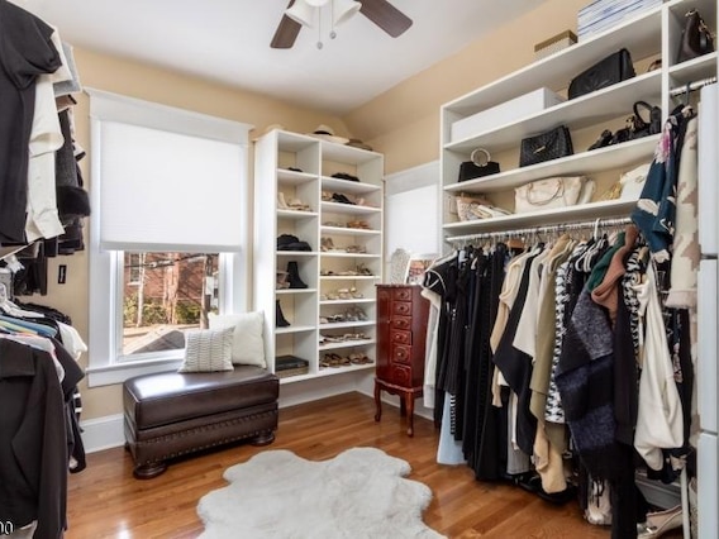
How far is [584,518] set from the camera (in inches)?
76.7

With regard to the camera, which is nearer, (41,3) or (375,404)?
(41,3)

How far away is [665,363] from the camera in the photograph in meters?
1.52

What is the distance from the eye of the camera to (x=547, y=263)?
6.47 ft

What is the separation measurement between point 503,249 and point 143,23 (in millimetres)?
2553

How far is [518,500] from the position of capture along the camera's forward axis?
6.94 feet

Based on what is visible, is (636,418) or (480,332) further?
(480,332)

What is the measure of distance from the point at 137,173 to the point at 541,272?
2743mm

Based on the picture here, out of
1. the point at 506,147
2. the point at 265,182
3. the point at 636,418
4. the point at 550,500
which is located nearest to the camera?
the point at 636,418

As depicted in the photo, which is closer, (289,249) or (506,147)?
(506,147)

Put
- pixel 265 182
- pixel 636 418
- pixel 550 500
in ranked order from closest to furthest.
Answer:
pixel 636 418, pixel 550 500, pixel 265 182

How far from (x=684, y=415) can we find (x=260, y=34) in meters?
2.94

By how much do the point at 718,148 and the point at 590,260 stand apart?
1.07 metres

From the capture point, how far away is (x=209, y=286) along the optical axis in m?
3.31

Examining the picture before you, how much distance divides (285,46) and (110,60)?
1506 millimetres

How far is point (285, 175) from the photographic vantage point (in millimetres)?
3303

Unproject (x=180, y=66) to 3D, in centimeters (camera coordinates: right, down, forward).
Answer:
(-134, -151, 294)

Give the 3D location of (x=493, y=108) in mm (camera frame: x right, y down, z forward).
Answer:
(829, -1004, 2513)

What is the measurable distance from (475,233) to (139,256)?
2473 mm

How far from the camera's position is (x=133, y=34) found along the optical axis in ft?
8.32

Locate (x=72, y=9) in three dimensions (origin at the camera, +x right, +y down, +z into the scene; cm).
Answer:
(-166, -150, 227)

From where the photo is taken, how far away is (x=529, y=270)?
2.07m

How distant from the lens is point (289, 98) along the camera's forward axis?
3513mm
